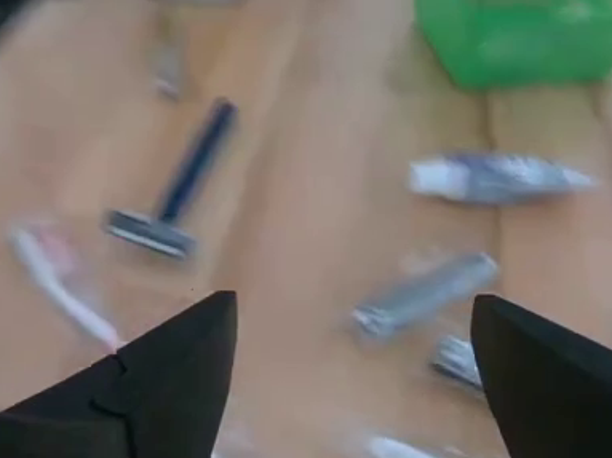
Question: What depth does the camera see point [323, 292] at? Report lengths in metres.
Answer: 0.24

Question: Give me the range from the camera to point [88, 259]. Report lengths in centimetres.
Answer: 25

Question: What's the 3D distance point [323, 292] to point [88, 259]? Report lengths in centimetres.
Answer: 11

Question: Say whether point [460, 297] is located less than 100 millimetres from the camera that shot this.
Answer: no

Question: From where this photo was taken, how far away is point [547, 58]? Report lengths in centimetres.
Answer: 32

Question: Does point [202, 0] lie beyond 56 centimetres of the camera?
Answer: no

